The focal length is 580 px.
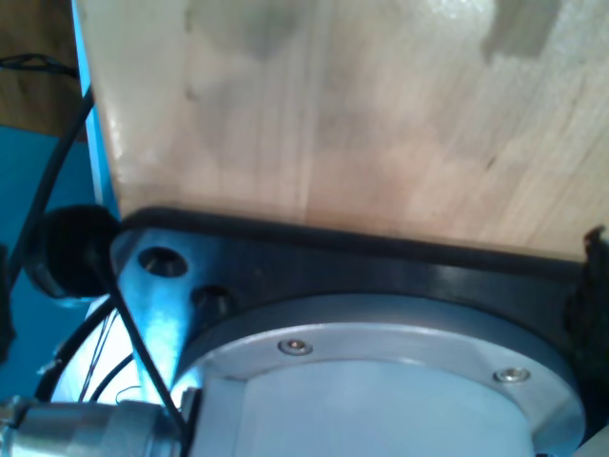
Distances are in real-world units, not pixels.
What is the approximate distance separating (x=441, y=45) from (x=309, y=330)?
0.070 m

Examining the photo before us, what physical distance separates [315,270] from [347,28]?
5.9 cm

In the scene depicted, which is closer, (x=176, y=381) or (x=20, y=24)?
(x=176, y=381)

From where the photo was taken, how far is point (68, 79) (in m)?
1.081

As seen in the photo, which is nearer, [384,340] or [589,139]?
[589,139]

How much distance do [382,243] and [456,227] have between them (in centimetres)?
1.7

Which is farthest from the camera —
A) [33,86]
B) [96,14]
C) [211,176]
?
[33,86]

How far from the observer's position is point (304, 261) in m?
0.135

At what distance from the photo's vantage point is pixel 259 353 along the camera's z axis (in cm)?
14.5

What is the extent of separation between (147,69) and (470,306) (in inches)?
3.49

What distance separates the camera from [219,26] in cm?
9.9

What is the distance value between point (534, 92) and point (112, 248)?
0.319 ft

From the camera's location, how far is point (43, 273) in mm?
117

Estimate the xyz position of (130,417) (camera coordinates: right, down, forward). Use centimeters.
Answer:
(-4.5, 4.9, 15.3)

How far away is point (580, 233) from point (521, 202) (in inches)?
0.64

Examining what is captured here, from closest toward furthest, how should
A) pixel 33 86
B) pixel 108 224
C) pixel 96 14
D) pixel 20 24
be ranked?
pixel 96 14 → pixel 108 224 → pixel 20 24 → pixel 33 86

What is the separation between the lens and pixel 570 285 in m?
0.127

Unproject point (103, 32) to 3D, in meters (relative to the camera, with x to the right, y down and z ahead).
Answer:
(-0.035, -0.035, 0.102)

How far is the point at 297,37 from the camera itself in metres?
0.100

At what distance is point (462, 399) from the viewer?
0.138 meters

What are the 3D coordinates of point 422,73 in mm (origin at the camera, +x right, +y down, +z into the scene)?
(21, -28, 103)

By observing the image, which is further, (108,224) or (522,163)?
(108,224)

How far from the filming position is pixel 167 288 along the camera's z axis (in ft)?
0.485
